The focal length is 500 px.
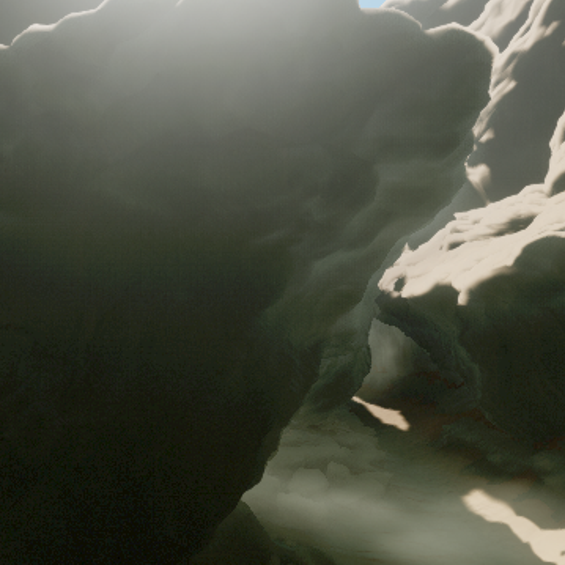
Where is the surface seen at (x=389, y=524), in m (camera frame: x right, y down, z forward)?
(3.91, 8.93, 18.73)

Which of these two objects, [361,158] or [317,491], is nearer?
[361,158]

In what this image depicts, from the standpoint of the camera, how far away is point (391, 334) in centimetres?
4839

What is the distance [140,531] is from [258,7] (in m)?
12.2

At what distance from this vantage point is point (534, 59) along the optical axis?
167ft

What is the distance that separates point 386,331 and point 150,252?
128 feet

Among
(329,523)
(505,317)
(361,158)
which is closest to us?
(361,158)

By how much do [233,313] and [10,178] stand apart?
8.53 meters

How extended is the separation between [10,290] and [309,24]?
9.85 meters

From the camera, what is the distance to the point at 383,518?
1918cm

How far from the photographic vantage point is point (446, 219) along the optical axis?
5796 cm

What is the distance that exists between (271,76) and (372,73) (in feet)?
7.65

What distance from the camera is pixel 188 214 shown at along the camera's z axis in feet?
39.3

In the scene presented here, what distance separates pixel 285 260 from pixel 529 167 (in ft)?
155

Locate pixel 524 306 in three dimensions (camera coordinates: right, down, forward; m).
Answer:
(10.61, 1.04, 22.83)

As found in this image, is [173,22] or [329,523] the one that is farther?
[329,523]

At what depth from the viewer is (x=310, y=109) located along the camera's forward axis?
11.6m

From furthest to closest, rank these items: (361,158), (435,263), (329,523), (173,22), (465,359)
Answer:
(435,263), (465,359), (329,523), (361,158), (173,22)

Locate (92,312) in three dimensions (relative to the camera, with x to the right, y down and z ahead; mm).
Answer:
(-4391, 685, 11330)

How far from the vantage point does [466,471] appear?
86.0 feet

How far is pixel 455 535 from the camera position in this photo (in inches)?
758

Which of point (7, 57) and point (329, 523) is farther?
point (329, 523)

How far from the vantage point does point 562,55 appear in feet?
159
